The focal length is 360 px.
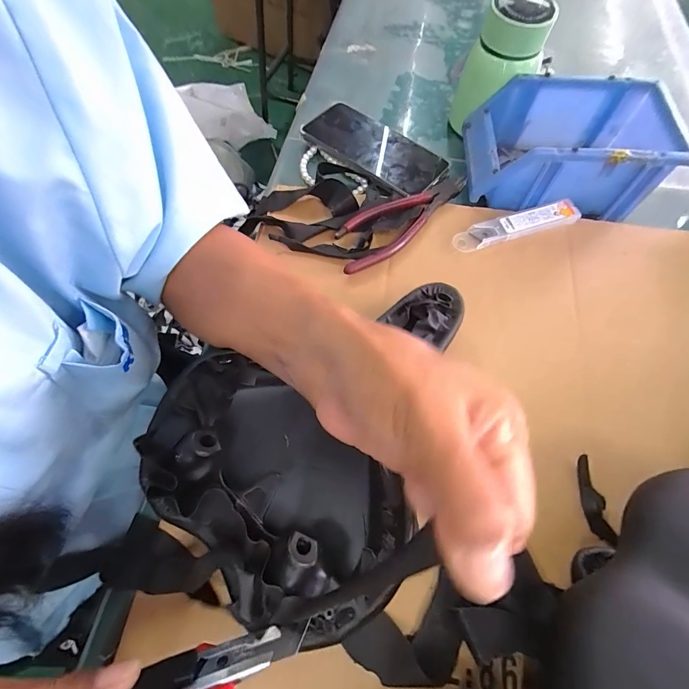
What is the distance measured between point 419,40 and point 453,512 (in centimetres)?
68.3

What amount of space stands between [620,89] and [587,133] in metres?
0.045

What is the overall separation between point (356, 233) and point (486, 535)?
0.292 meters

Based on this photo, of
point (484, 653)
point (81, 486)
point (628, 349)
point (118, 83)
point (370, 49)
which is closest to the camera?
point (118, 83)

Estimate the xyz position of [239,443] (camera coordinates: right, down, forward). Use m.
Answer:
(-0.068, 0.063, 0.229)

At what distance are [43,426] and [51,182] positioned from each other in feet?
0.416

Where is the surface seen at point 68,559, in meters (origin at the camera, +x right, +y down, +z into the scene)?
(-0.254, 0.198, 0.329)

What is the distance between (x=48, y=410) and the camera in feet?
0.645

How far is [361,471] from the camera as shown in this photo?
0.753 feet

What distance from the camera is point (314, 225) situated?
0.339m

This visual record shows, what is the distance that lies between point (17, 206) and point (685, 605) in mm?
334

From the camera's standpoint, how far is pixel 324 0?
134.7 cm

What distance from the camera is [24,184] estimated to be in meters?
0.149

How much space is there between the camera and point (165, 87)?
204mm

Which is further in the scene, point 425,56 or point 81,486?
point 425,56

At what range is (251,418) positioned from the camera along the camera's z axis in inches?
9.21

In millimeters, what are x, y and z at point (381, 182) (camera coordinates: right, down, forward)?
(39, -172, 378)

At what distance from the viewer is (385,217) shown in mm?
349

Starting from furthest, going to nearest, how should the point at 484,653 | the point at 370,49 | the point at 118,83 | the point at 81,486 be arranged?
the point at 370,49
the point at 81,486
the point at 484,653
the point at 118,83

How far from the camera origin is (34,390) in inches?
7.25

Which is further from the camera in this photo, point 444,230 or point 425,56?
point 425,56

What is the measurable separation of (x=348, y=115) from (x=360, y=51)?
0.190 metres

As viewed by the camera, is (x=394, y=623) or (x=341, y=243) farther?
(x=341, y=243)
